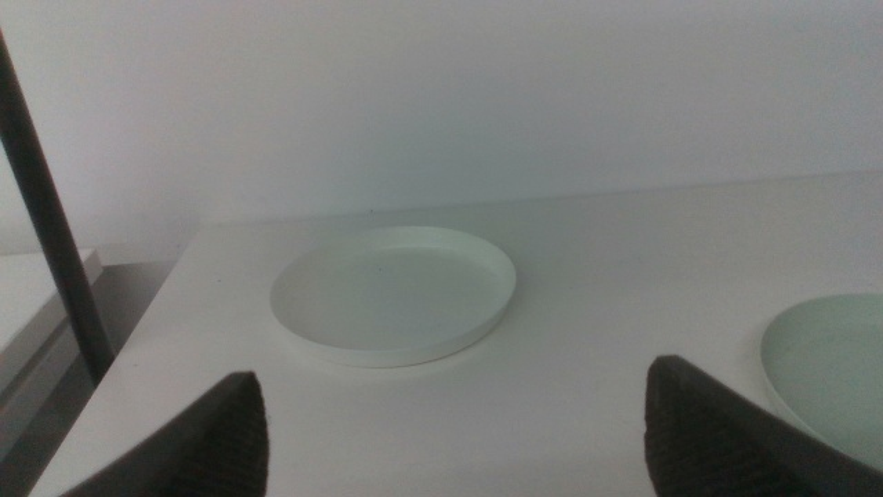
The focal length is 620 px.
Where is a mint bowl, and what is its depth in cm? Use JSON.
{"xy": [835, 366], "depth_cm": 37.9}
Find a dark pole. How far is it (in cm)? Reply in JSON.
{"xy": [55, 235], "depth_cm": 38.4}
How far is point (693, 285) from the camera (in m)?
0.481
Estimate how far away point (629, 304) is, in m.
0.460
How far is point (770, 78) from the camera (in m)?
0.606
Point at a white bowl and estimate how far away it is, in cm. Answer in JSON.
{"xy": [393, 294], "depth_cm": 48.7}
